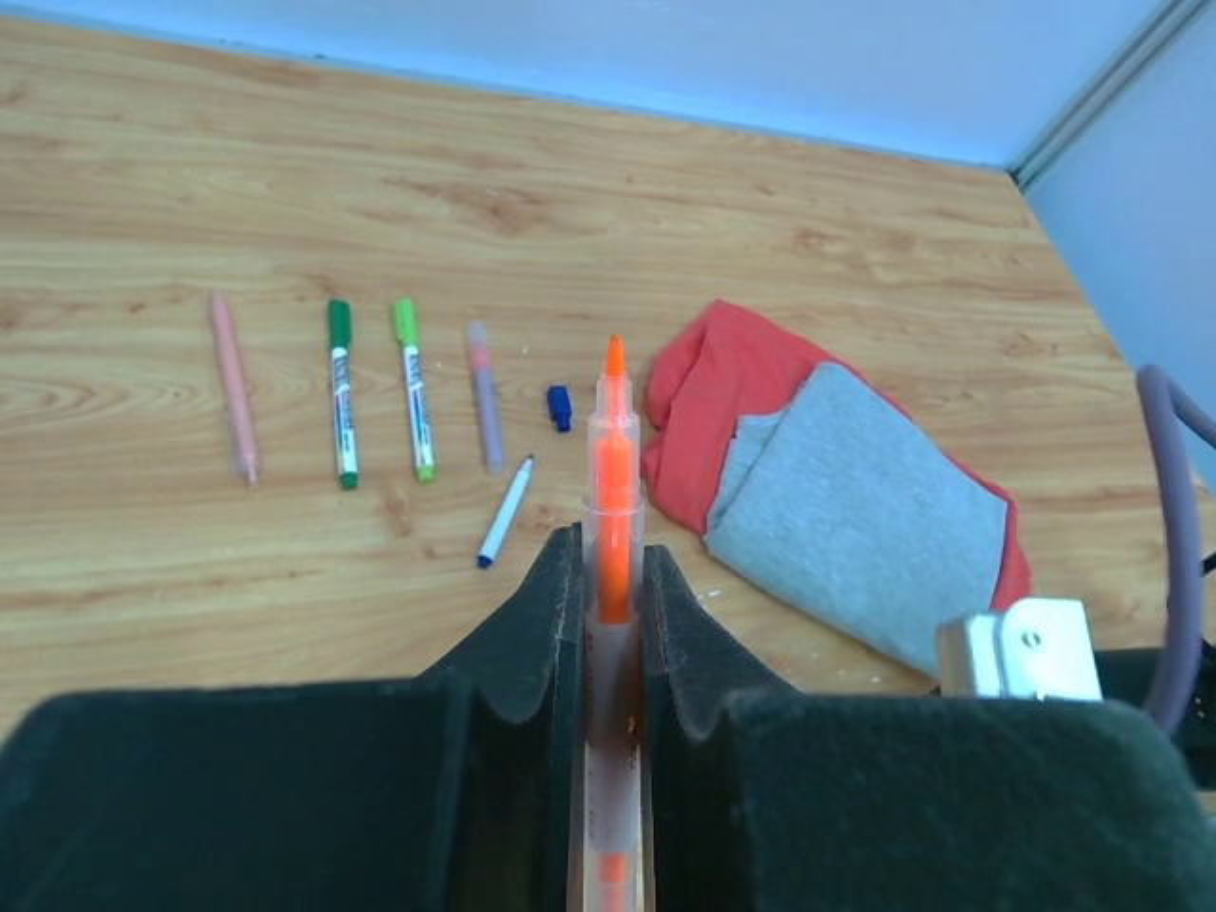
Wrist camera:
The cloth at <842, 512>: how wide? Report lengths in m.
0.215 m.
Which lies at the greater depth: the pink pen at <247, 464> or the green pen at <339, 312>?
The green pen.
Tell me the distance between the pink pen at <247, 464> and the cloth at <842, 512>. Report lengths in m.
0.381 m.
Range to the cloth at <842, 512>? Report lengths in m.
0.513 m.
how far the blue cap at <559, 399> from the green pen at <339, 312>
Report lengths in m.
0.158 m.
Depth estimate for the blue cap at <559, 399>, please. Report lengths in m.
0.517 m.
